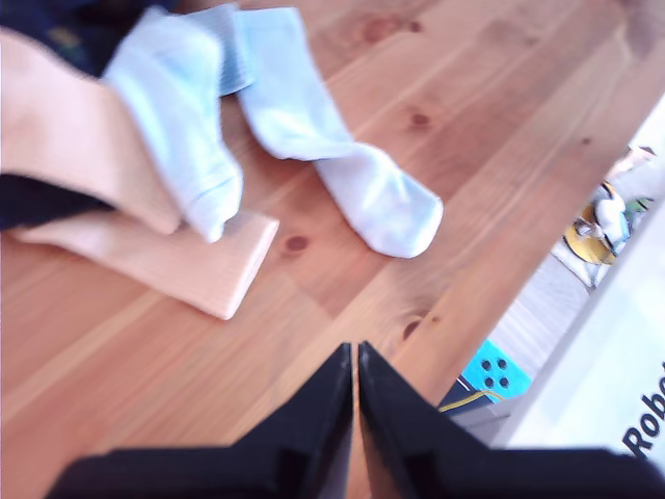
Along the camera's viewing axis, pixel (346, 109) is 14.7 in out.
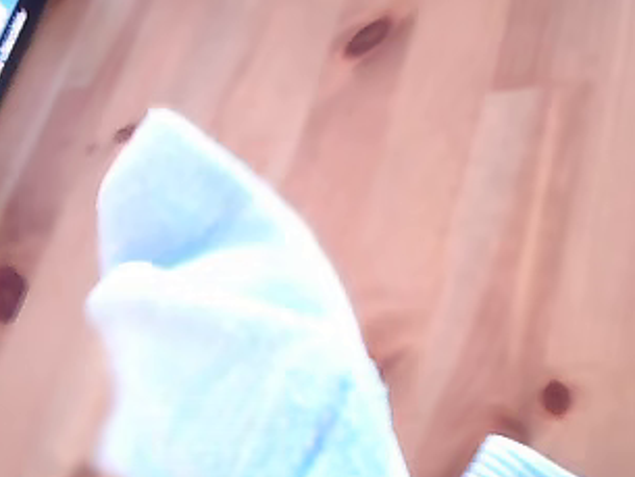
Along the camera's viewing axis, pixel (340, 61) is 19.3 in out.
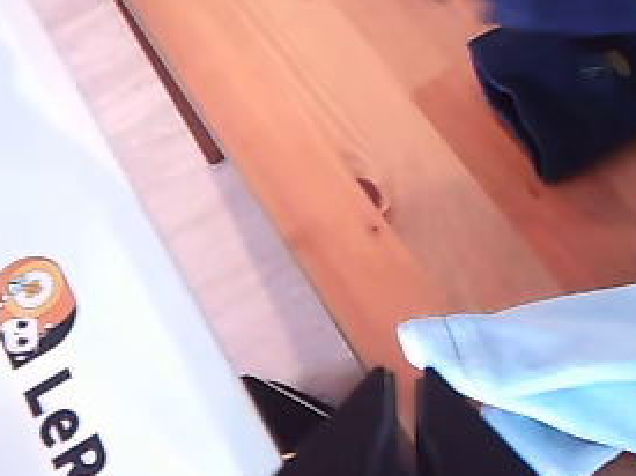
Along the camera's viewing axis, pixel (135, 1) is 21.5 in out.
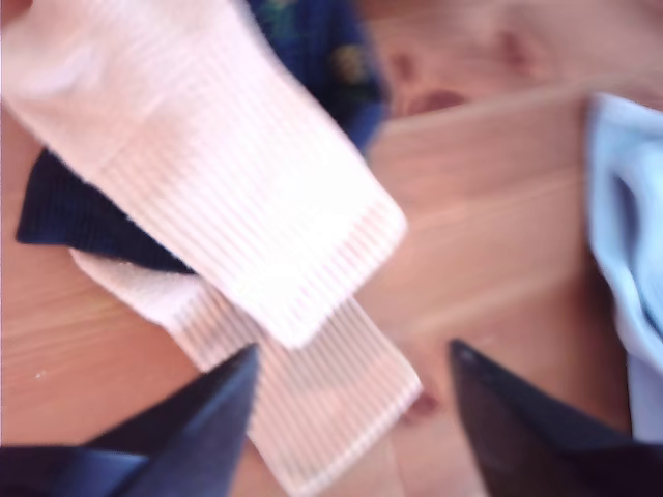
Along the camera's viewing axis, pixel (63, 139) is 4.8 in out.
